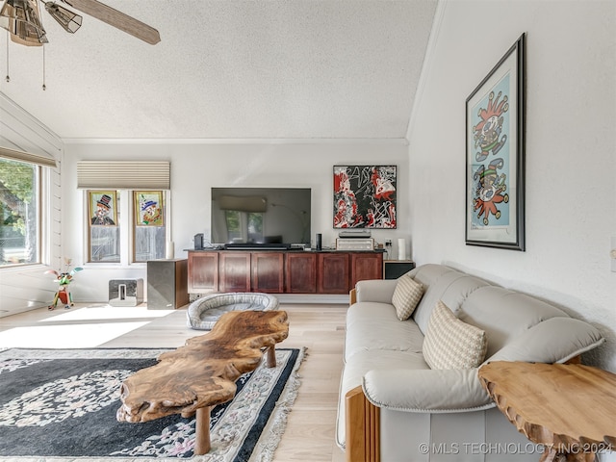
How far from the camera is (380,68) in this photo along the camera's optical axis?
3.61 meters

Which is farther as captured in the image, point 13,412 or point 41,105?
point 41,105

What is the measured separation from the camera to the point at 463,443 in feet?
3.56

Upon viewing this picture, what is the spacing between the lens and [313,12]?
3021mm

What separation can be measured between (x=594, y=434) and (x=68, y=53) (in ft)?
16.1

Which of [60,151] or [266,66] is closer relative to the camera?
[266,66]

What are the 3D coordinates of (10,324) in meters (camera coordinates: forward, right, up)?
(3.71, -3.47, -1.09)

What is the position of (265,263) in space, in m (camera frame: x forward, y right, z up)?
(4.52, -0.61, -0.46)

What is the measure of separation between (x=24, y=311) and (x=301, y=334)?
3.86 meters

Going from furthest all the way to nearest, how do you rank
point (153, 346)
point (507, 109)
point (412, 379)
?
point (153, 346) > point (507, 109) > point (412, 379)

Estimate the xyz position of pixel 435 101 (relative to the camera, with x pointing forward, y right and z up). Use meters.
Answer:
(3.34, 1.34, 1.36)

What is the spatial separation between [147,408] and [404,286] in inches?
79.5

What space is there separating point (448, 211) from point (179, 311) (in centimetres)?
359

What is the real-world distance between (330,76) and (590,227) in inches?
124

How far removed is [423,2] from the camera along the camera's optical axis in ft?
9.59

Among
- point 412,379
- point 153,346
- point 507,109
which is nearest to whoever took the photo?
point 412,379

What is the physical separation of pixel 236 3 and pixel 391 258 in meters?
3.68

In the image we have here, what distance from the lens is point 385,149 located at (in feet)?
15.9

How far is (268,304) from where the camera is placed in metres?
3.73

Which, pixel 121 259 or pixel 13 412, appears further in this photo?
pixel 121 259

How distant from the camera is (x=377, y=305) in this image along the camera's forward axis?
2863 mm

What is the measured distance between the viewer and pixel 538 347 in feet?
3.65

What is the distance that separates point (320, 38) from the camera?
10.7 ft
